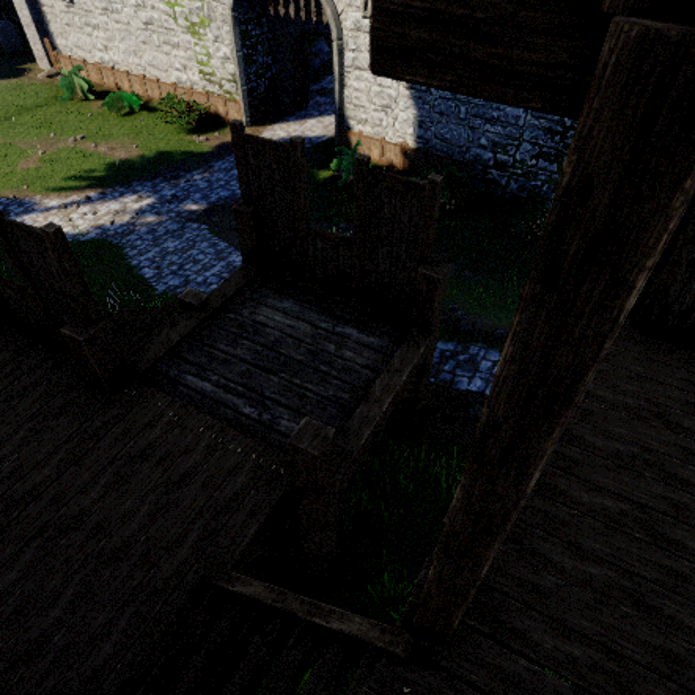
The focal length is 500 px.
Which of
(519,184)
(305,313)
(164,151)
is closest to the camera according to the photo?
(305,313)

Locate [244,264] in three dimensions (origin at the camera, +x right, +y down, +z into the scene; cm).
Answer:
(-164, -132, 826)

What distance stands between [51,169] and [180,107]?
19.7 feet

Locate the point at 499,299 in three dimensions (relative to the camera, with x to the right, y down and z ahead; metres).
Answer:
(4.50, -1.39, 14.65)

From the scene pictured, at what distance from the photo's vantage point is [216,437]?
5.92 metres

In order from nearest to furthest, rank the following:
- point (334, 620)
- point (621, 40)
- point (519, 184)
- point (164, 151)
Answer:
point (621, 40), point (334, 620), point (519, 184), point (164, 151)

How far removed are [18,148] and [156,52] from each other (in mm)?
7658

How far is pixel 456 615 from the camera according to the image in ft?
9.50

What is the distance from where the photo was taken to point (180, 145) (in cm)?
2269

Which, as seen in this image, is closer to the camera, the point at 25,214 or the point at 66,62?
the point at 25,214

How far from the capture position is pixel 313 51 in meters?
29.0

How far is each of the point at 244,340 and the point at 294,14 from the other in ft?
61.2

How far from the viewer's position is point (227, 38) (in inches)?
863

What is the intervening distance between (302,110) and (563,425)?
27034 mm

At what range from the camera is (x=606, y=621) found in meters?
3.47

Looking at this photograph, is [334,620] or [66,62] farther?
[66,62]

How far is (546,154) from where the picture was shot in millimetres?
18163

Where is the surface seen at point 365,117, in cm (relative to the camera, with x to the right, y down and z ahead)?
(80, -942, 2089)

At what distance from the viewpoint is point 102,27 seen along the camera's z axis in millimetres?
25064

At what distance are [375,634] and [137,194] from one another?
19.8 m

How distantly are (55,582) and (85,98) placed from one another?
2763cm

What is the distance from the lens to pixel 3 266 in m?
15.6

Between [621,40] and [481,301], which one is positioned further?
[481,301]
